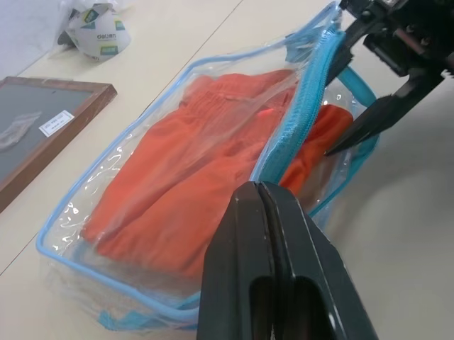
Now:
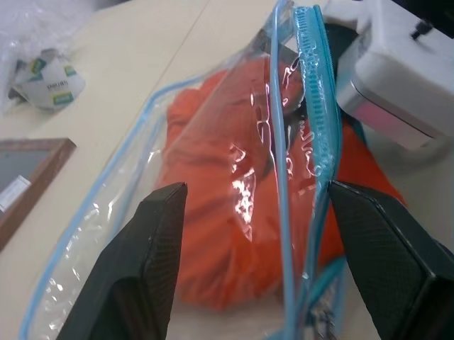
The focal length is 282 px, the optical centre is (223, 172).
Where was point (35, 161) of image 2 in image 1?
[79, 100]
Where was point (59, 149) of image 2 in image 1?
[102, 92]
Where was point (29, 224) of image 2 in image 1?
[68, 152]
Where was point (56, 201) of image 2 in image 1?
[93, 137]
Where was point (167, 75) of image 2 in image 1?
[208, 44]
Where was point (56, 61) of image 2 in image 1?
[109, 13]
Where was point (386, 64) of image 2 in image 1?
moved
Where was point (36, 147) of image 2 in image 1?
[81, 89]
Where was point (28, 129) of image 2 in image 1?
[73, 73]
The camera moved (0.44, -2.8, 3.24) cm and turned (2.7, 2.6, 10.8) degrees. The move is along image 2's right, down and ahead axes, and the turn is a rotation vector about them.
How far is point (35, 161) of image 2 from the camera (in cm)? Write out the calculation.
Match in image 1: (79, 100)
Lens distortion: small
With the camera's turn undone = (79, 100) rotated by (-2.7, -2.6, -10.8) degrees = (54, 142)
Parallax in x = 54 − 35 = 19 px
Pixels from centre = 54 − 223 = -169 px
Depth = (focal length × move right − pixels from centre × move ahead) ÷ parallax = (282 × 0.44 − (-169) × 3.24) ÷ 19 = (124.08 − (-547.56)) ÷ 19 = 671.64 ÷ 19 = 35.3 cm
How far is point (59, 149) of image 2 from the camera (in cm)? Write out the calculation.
Match in image 1: (102, 92)
Lens distortion: small
With the camera's turn undone = (102, 92) rotated by (-2.7, -2.6, -10.8) degrees = (76, 130)
Parallax in y = 130 − 149 = -19 px
Pixels from centre = 130 − 172 = -42 px
Depth = (focal length × move down − pixels from centre × move ahead) ÷ parallax = (282 × (-2.8) − (-42) × 3.24) ÷ (-19) = (-789.6 − (-136.08)) ÷ (-19) = -653.52 ÷ (-19) = 34.4 cm
